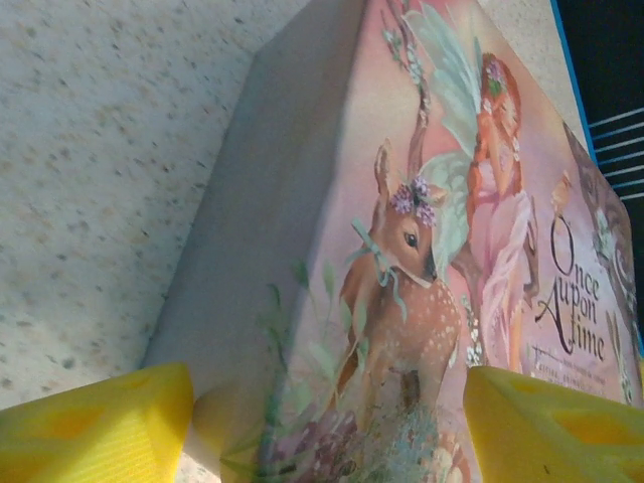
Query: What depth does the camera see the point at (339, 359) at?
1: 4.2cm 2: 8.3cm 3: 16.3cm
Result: 2
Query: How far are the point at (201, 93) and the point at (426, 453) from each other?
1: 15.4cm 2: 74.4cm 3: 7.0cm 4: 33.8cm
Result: 1
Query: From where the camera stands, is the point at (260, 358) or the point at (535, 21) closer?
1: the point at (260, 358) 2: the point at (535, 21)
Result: 1
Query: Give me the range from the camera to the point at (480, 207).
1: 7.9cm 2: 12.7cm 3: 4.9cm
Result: 2
